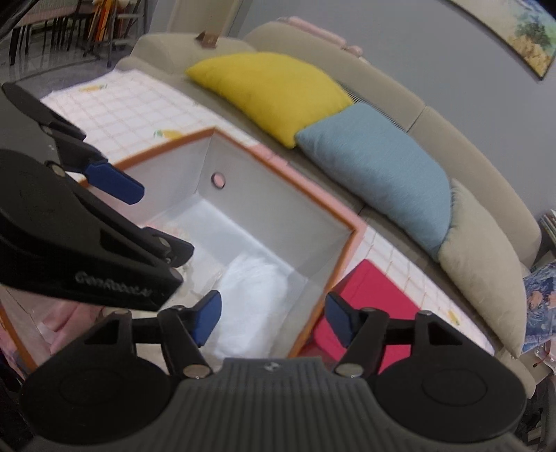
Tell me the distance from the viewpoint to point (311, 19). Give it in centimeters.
Seen from the camera, point (311, 19) lies at a depth of 110.7 cm.
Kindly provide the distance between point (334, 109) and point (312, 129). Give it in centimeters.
Going straight from point (334, 109) to point (312, 129) covers 16.3 cm.
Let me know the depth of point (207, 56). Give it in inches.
Point (207, 56) appears at a camera distance of 31.8 in.
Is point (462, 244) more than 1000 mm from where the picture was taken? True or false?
false
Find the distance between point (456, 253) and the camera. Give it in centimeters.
Point (456, 253) has a depth from the camera of 47.6 cm.
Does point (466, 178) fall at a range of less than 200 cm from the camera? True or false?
true
